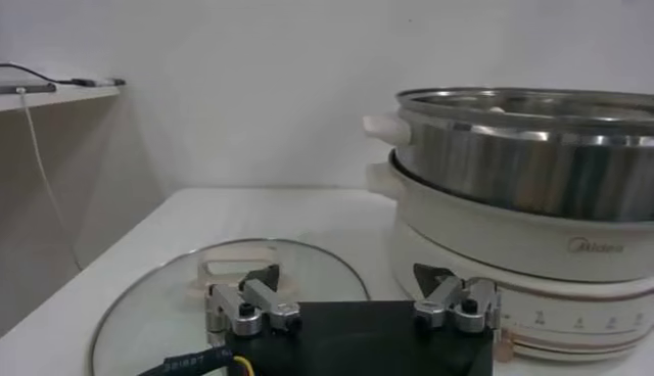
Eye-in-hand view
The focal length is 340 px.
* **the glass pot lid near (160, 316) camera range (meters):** 0.360
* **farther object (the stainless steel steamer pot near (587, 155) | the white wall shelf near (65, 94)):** white wall shelf
